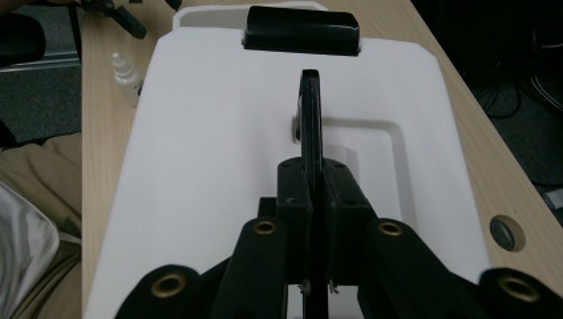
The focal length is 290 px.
Along the optical axis, what's the offset from the black latch near (302, 27) to point (375, 20), in centimeters? No need to be exact. Around 37 centimeters.
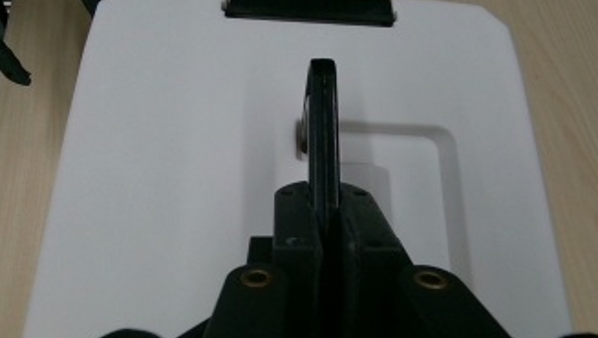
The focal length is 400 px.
Along the optical axis, what's the offset from point (132, 298) to point (295, 79), in centimeters? No need to be exact. Around 4 centimeters.
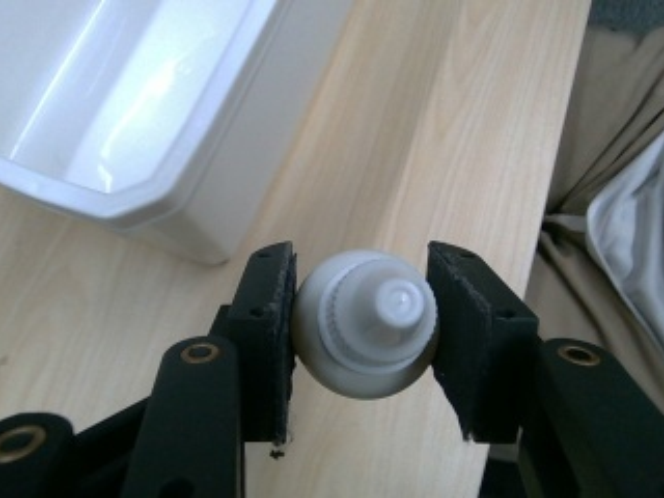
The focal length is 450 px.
Along the optical axis, what's the offset from point (245, 239) to point (623, 314), in centimeters? No need to be exact. Around 7 centimeters.
